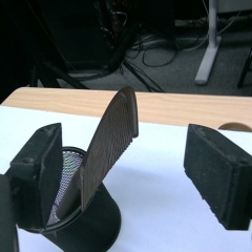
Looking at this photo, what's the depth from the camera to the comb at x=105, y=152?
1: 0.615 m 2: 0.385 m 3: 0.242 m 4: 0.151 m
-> 4
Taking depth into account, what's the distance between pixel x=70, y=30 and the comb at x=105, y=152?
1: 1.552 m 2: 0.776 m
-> 1
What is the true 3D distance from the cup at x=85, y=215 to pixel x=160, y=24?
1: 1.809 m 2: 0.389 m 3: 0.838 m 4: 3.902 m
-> 1
